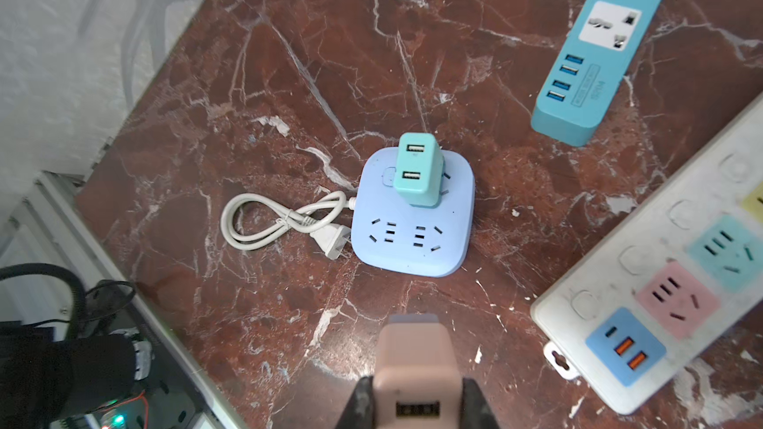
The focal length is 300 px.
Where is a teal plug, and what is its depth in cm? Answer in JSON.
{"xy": [420, 165], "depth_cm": 20.1}
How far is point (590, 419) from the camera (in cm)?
21.5
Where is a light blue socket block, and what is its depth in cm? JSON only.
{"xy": [567, 120], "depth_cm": 22.6}
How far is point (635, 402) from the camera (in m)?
0.186
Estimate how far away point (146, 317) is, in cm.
33.2
